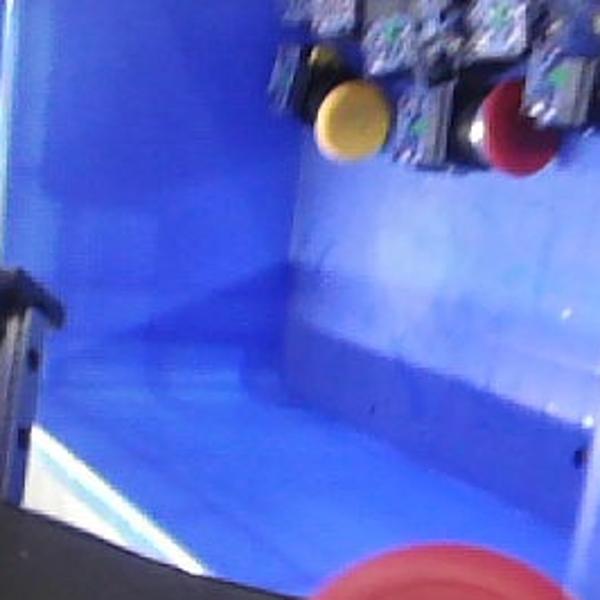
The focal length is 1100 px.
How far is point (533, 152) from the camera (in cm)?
42.8
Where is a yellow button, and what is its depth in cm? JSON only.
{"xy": [355, 116], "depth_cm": 50.4}
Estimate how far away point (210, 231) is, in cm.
57.0
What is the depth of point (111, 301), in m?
0.552
